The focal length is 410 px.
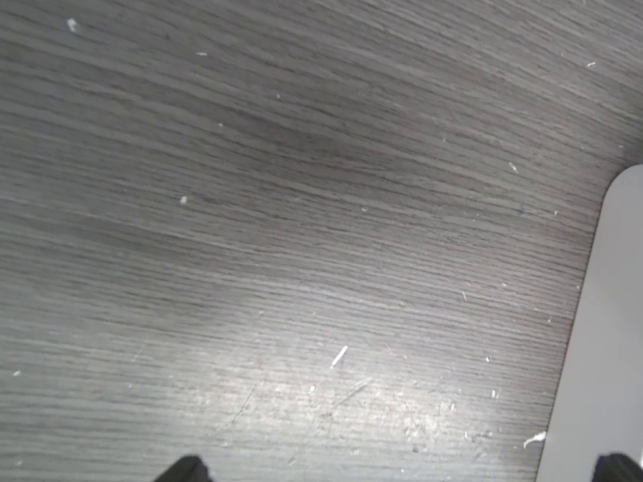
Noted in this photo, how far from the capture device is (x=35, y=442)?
0.16m

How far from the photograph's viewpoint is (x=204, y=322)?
0.16 m

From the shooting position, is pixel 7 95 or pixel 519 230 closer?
pixel 7 95

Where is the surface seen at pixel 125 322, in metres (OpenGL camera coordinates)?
(-0.067, -0.027, -0.156)

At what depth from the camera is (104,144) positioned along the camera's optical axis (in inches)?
5.85

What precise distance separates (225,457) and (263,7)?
0.515 feet

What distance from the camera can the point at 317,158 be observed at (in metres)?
0.16

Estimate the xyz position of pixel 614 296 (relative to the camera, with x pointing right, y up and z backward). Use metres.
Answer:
(0.128, -0.023, -0.160)

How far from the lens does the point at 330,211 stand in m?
0.16

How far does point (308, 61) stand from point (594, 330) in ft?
0.53

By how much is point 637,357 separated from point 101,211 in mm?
204

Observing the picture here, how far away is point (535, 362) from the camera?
182 mm

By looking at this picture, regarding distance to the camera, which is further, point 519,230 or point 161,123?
point 519,230

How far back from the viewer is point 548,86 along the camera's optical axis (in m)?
0.17

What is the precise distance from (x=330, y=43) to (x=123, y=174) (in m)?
0.08

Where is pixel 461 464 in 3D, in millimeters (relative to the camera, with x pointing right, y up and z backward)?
(67, -99, -183)

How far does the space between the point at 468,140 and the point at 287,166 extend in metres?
0.07

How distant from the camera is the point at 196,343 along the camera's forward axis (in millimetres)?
160

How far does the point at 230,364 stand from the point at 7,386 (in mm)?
70

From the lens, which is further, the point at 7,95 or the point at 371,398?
the point at 371,398

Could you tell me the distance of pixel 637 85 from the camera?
6.76 inches
